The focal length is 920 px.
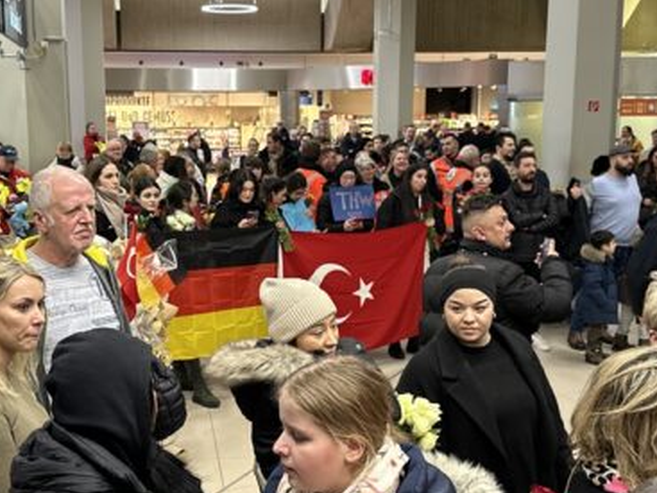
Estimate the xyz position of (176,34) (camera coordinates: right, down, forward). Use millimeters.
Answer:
(-3863, -5357, 23252)

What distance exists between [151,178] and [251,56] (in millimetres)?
17828

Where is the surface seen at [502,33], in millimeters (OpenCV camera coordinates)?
(4350, -5364, 23649)

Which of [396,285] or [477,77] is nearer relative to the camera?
[396,285]

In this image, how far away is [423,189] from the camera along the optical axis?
8913 mm

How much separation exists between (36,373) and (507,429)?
5.68ft

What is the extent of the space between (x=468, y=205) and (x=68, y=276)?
225 centimetres

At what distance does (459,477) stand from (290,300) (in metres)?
1.10

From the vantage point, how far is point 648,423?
230 cm

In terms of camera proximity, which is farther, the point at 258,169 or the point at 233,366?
the point at 258,169

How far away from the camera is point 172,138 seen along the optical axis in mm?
25536

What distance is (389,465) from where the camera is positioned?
2.02 meters

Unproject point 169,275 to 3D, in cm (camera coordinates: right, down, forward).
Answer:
(-120, 22, 689)

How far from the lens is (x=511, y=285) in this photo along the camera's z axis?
4.00 meters

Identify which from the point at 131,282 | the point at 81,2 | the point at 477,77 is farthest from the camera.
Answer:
the point at 477,77

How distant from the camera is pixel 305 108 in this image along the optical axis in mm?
25931

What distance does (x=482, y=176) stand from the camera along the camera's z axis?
9.05 metres

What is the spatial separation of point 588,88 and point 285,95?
14.7 m

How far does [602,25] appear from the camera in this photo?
11302 millimetres

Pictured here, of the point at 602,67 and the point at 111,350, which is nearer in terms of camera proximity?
the point at 111,350

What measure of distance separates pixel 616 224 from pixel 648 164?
10.5ft

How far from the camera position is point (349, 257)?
7.71 meters

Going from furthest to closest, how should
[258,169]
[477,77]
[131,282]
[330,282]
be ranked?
[477,77] > [258,169] > [330,282] > [131,282]
